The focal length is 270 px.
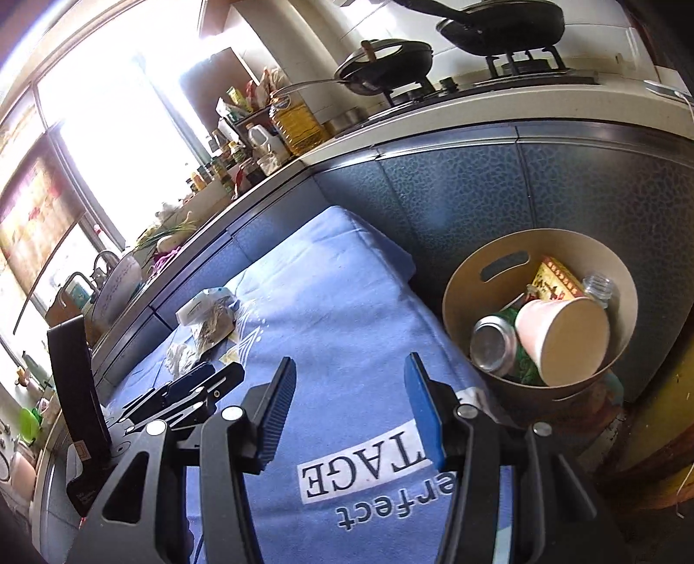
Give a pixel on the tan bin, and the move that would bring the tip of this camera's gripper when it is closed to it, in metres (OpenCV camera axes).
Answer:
(473, 269), offset (0.151, -0.069, 0.172)

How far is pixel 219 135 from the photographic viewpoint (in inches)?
43.93

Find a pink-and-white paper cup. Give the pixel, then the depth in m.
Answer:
(564, 339), 0.146 m

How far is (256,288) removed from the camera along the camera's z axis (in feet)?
1.46

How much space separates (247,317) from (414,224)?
1.718ft

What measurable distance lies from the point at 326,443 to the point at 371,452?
0.134 feet

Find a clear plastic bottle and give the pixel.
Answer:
(601, 286)

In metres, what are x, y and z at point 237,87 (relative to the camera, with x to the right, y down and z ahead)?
(-0.610, -1.137, 1.020)

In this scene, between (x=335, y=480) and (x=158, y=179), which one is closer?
(x=335, y=480)

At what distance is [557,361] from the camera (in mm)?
149

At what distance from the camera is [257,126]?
1009mm

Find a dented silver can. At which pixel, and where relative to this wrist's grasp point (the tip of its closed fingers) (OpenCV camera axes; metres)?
(492, 345), offset (0.142, 0.012, 0.105)

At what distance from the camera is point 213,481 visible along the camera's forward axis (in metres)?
0.05

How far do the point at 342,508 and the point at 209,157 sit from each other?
62.08 inches

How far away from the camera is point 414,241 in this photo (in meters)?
0.76

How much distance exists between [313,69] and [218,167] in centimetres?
70.7

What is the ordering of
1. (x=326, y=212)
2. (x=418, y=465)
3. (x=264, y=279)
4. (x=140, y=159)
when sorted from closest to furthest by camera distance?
1. (x=418, y=465)
2. (x=264, y=279)
3. (x=326, y=212)
4. (x=140, y=159)

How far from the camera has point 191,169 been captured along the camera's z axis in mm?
1132

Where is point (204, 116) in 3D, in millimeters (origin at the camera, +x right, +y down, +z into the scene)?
(-812, -1007, 1074)

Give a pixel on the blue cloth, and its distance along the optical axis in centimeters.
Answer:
(347, 304), 27.4 centimeters

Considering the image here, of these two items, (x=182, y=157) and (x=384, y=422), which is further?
(x=182, y=157)

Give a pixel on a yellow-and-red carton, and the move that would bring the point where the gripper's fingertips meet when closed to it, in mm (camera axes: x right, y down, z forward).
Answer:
(558, 282), offset (231, -52, 100)

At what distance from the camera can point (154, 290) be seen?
2.391 feet
